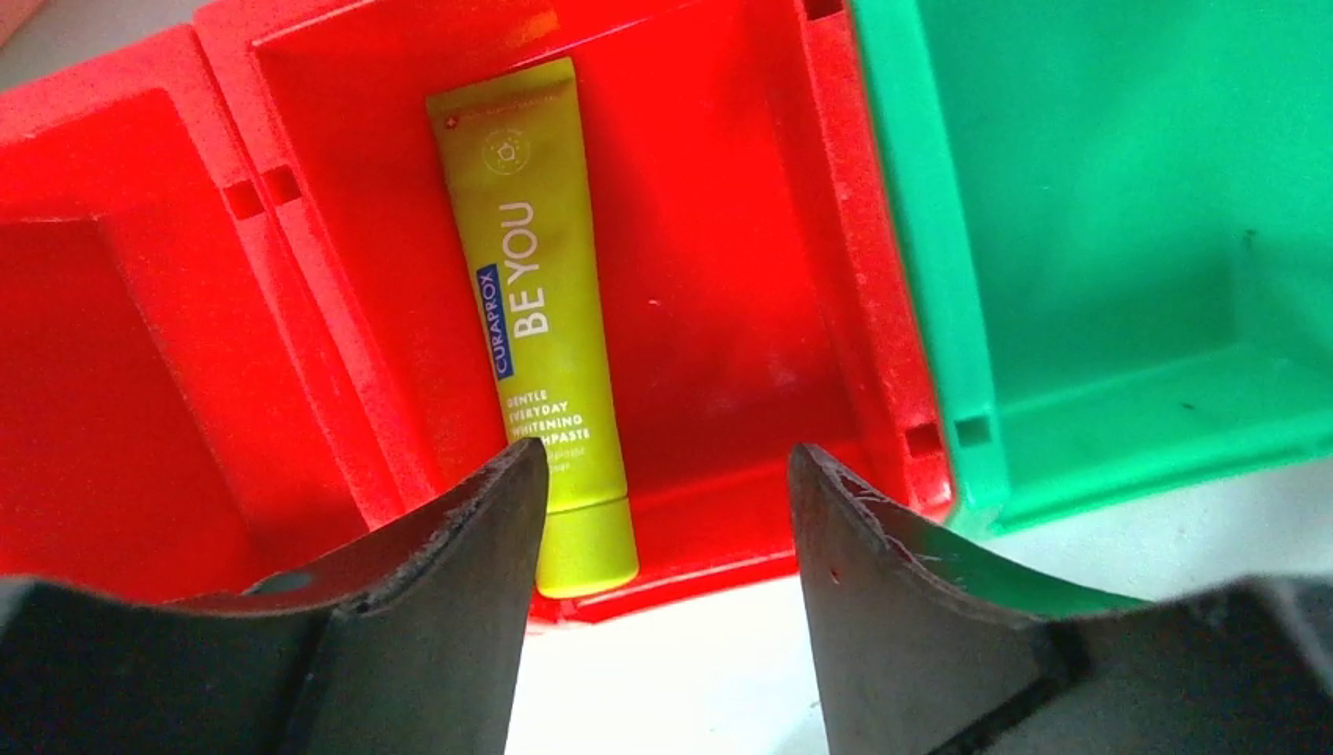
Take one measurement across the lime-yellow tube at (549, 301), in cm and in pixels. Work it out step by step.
Actual span ≈ 14.7 cm
Edges: (498, 78), (614, 585)
Apparent span = sqrt((614 - 498)^2 + (585 - 78)^2) = 520 px
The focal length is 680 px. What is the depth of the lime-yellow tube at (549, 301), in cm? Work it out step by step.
Depth = focal length * actual span / apparent span = 680 * 14.7 / 520 = 19.2 cm
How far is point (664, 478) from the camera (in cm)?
23.2
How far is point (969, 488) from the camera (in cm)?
14.3
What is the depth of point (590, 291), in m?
0.191
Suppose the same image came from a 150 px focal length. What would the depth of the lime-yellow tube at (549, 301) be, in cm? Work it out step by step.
Depth = focal length * actual span / apparent span = 150 * 14.7 / 520 = 4.2 cm
